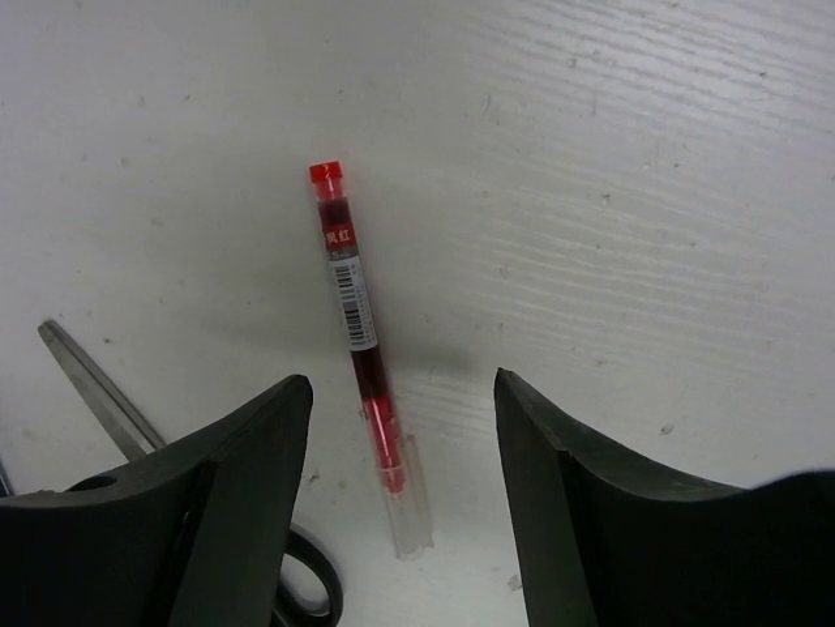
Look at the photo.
Operator: How far forward must the end effector still travel before its fingertips draw even with the red-and-white pen at <359, 354>? Answer in a sentence.
Robot: The red-and-white pen at <359, 354> lies ahead of the gripper tips, along the gripper axis, by 17 millimeters.
Operator: Side offset from my fingertips to the red-and-white pen at <359, 354>? Answer in a sentence.
Robot: Relative to the jaws, the side-to-side position of the red-and-white pen at <359, 354> is 14 millimeters to the left.
